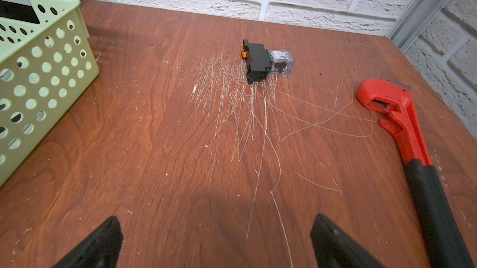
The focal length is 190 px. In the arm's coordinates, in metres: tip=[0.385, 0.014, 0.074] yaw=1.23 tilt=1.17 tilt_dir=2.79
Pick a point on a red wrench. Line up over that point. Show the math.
Red wrench: at (405, 132)
Where the gripper would land: (216, 250)
Error right in the image ~ 0.202 m
Error up in the image ~ 0.103 m
Image right, in the arm's axes = (cos(yaw), sin(yaw)) = (cos(1.23), sin(1.23)) = (0.334, 0.942)
Image up, in the arm's axes = (-sin(yaw), cos(yaw)) = (-0.942, 0.334)
Move = error right * image right + error up * image up = 0.202 * (0.334, 0.942) + 0.103 * (-0.942, 0.334) = (-0.030, 0.225) m
Goal = tip + move = (0.385, 0.014) + (-0.030, 0.225) = (0.355, 0.239) m
Length of the move = sqrt((-0.030)**2 + 0.225**2) = 0.227 m
Already lined up (within 0.02 m)? 0.227 >= 0.02, so no
